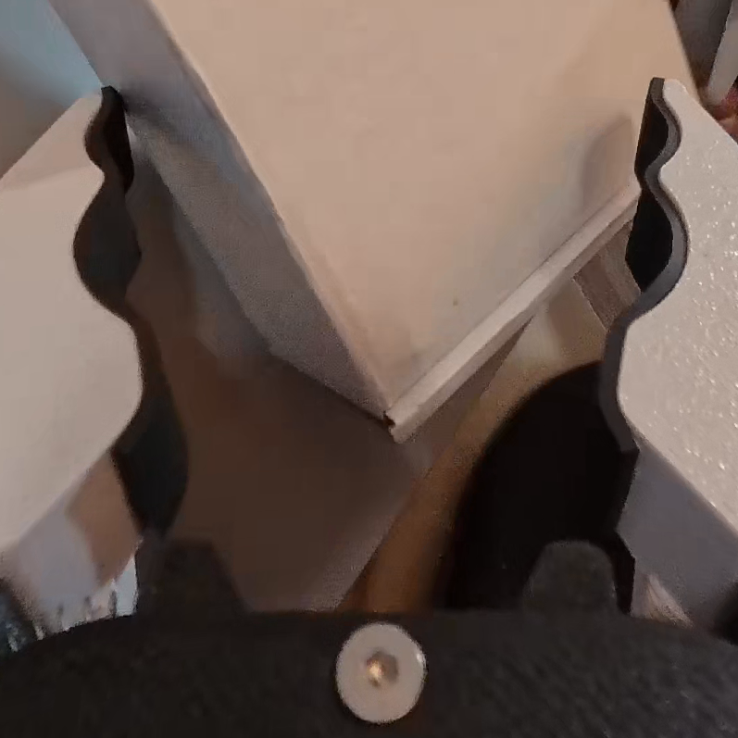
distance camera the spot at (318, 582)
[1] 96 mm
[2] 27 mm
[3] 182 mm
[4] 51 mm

[3]

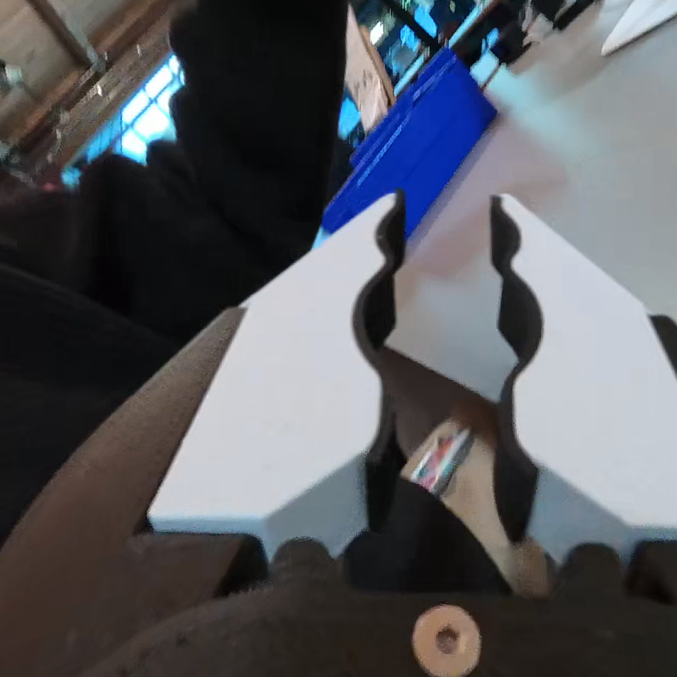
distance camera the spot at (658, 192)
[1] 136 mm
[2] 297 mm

[2]

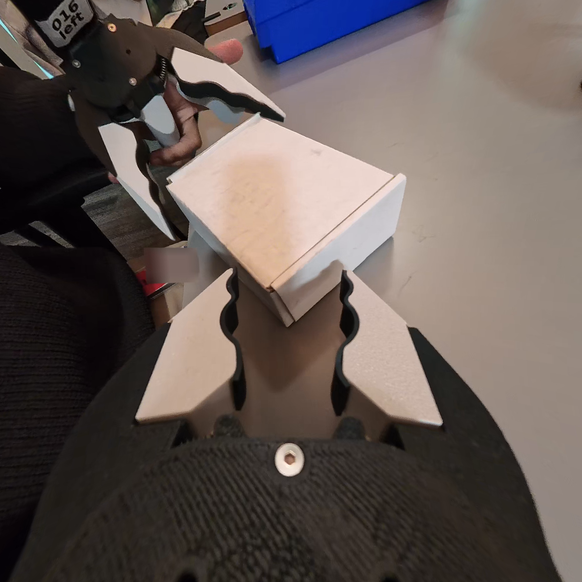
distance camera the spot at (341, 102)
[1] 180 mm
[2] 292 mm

[2]

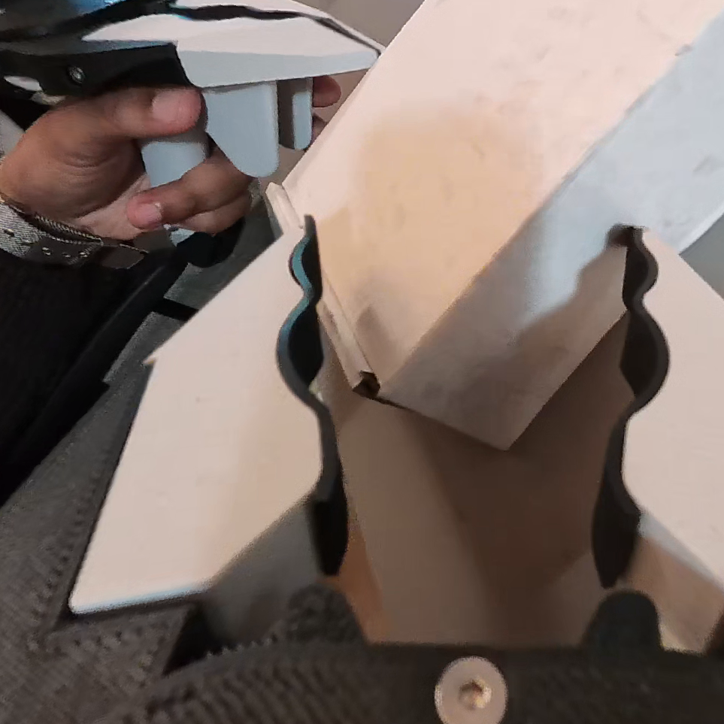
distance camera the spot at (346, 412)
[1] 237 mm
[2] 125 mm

[1]

